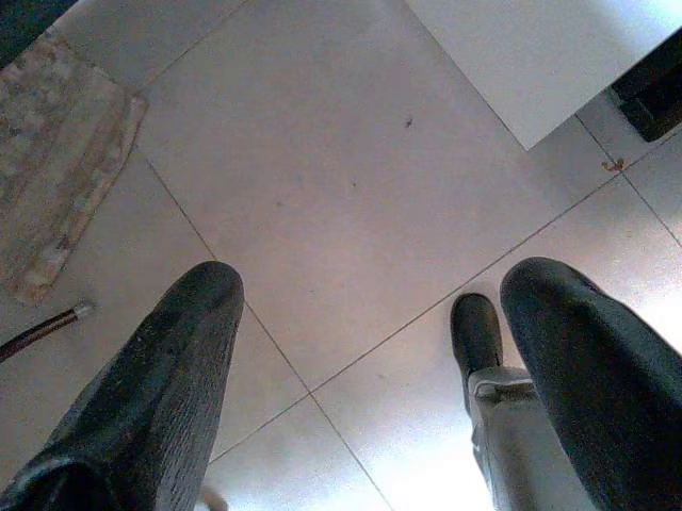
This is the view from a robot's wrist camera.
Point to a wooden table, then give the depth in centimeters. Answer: wooden table not visible
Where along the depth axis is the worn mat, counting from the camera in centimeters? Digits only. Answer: 74.7
